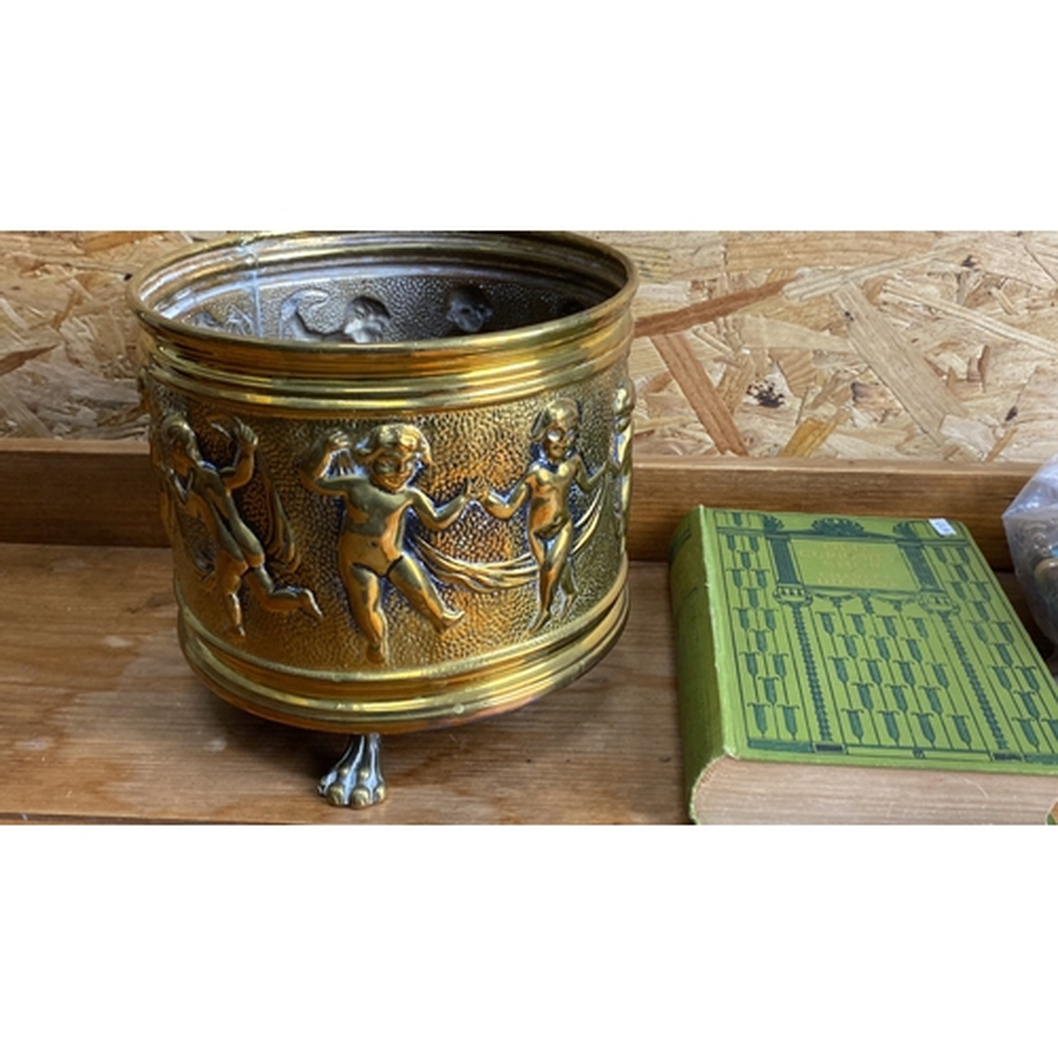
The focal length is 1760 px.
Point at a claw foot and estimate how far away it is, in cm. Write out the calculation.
Position in the image: (356, 775)
Opposite edges: (341, 805), (377, 735)
Size in the image = √((377 - 341)² + (805 - 735)²) = 79 px
True size ≈ 4.0 cm
Depth = focal length × true size / size in the image = 1760 × 4.0 / 79 = 89.1 cm
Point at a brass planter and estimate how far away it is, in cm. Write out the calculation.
Position in the image: (392, 470)
Opposite edges: (379, 233), (384, 792)
Size in the image = √((384 - 379)² + (792 - 233)²) = 559 px
True size ≈ 26.9 cm
Depth = focal length × true size / size in the image = 1760 × 26.9 / 559 = 84.7 cm
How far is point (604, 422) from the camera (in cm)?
87.6
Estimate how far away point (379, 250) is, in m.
1.00
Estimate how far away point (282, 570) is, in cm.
84.2
